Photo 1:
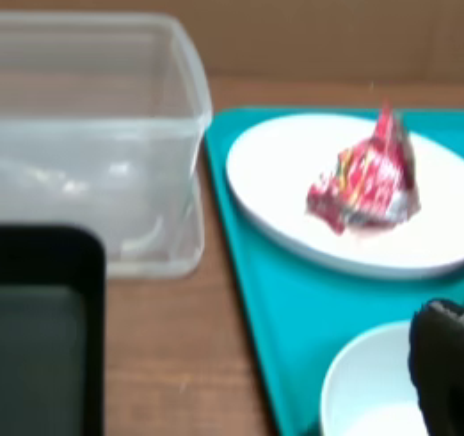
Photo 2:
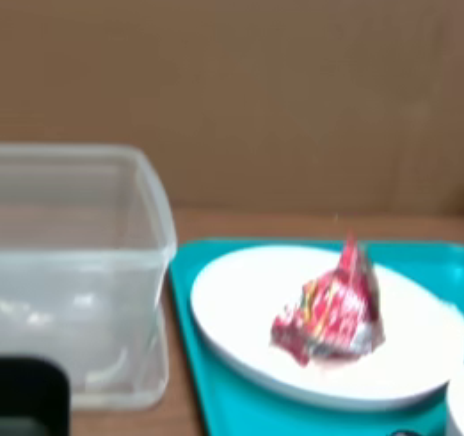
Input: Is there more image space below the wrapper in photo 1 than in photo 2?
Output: yes
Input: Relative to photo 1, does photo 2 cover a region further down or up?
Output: up
